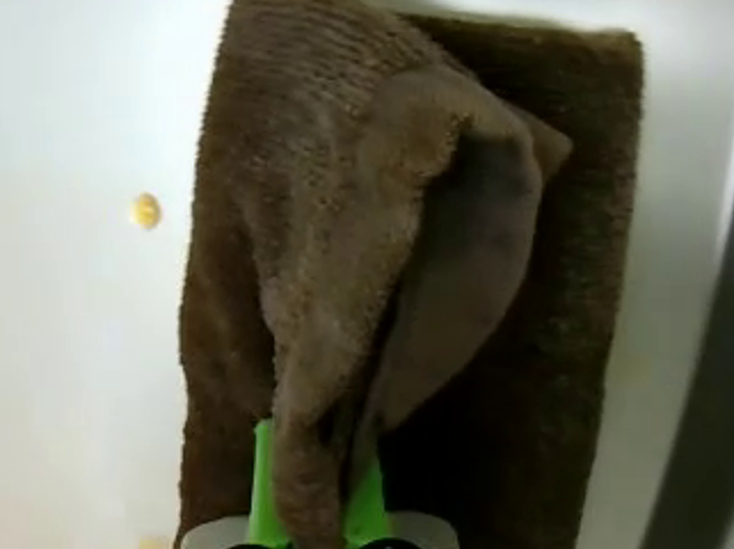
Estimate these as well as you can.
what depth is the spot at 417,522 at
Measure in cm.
11.4 cm from the camera.
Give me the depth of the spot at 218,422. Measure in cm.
The spot at 218,422 sits about 13.7 cm away.
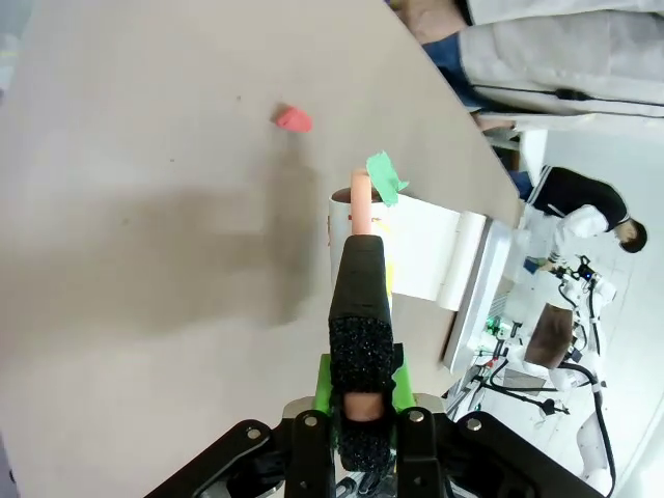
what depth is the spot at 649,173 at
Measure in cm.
268.7 cm from the camera.
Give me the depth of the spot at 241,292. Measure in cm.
The spot at 241,292 sits about 25.7 cm away.
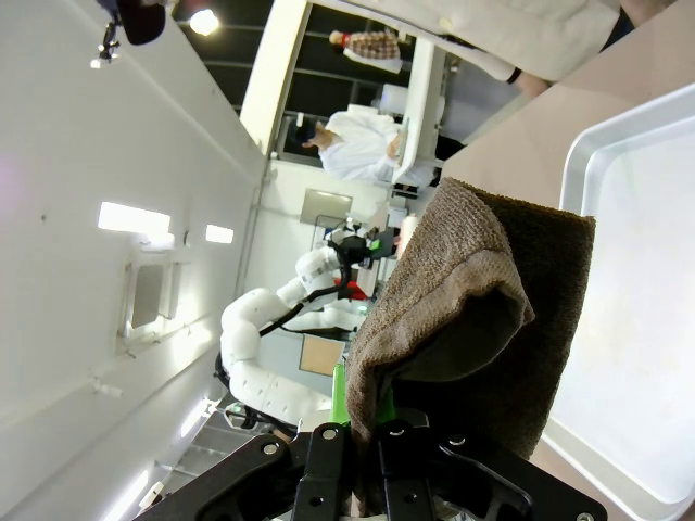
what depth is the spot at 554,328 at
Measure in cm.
12.6 cm from the camera.
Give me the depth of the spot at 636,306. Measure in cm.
The spot at 636,306 sits about 30.5 cm away.
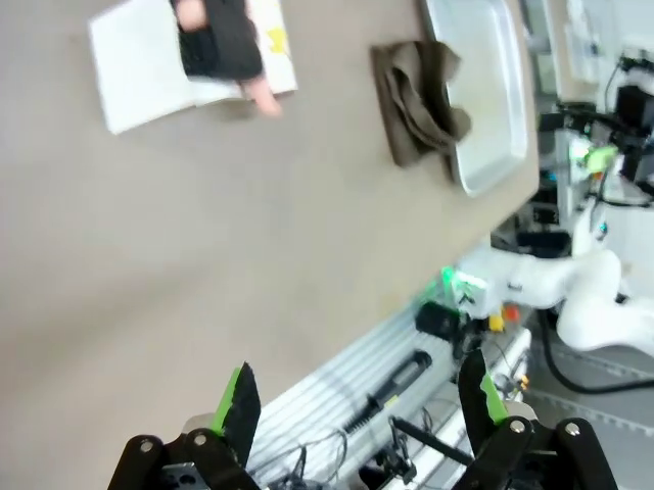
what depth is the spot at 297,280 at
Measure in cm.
40.9 cm from the camera.
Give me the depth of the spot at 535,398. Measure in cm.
The spot at 535,398 sits about 274.8 cm away.
